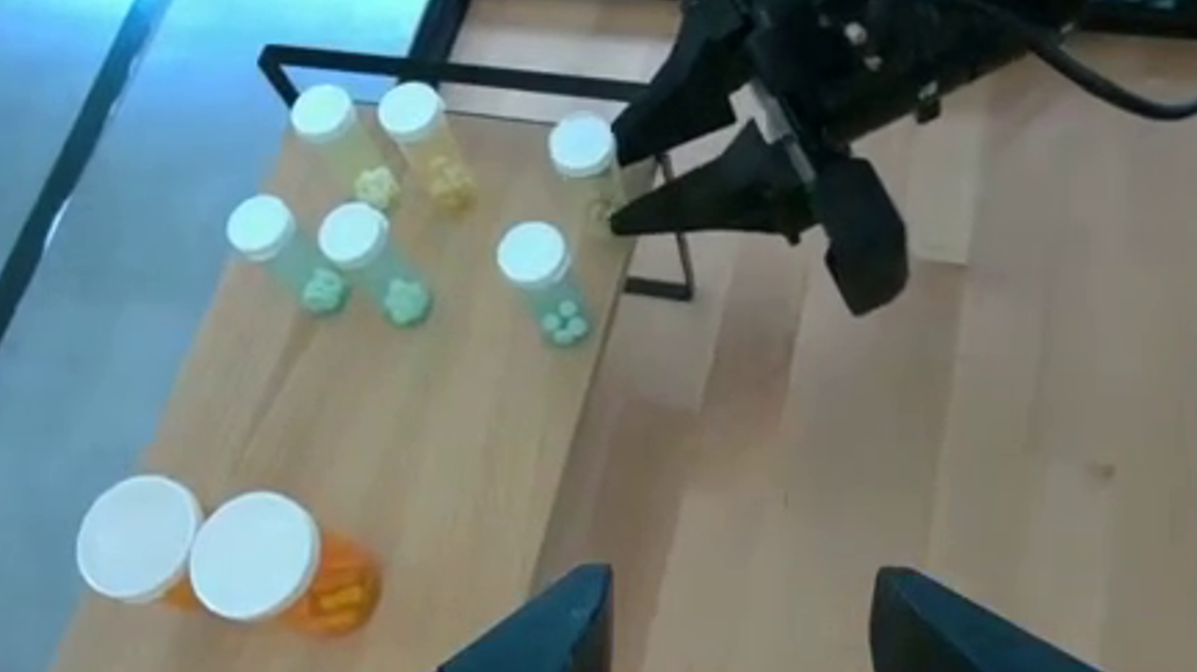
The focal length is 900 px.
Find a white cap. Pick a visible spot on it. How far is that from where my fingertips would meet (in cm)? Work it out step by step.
Where the fingertips would meet: at (745, 620), depth ≈ 11.0 cm
White cap: at (142, 521), depth ≈ 32.2 cm
Forward = object depth - fingertip depth = 32.2 - 11.0 = 21.2 cm
Right of the fingertips ≈ -19.8 cm
Down from the fingertips ≈ 0.2 cm
Distance = sqrt(forward^2 + right^2 + down^2) = sqrt(21.2^2 + (-19.8)^2 + 0.2^2) = 29.0 cm
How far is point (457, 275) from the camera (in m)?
0.41
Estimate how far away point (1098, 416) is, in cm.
50.8
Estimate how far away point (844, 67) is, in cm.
34.9
